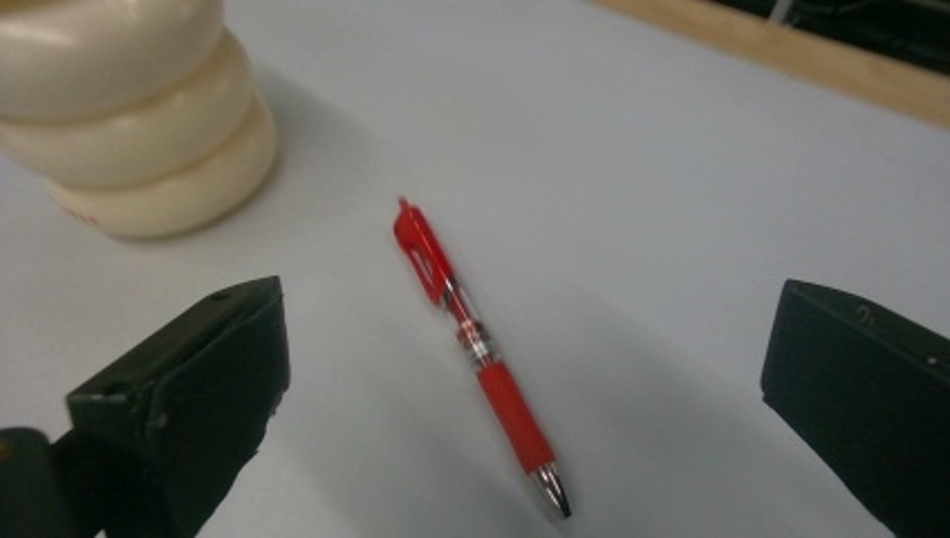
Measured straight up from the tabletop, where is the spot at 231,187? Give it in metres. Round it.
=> 0.02
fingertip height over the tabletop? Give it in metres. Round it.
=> 0.08
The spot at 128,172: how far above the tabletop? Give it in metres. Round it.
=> 0.04
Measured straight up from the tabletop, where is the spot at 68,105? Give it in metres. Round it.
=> 0.07
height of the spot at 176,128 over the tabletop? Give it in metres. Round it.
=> 0.06
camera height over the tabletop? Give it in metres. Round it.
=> 0.17
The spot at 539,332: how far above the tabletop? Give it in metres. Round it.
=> 0.00
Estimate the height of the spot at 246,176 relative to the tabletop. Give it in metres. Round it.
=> 0.02
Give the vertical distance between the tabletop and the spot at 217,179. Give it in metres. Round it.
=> 0.03
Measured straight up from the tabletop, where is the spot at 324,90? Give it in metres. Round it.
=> 0.00
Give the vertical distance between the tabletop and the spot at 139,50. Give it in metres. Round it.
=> 0.09
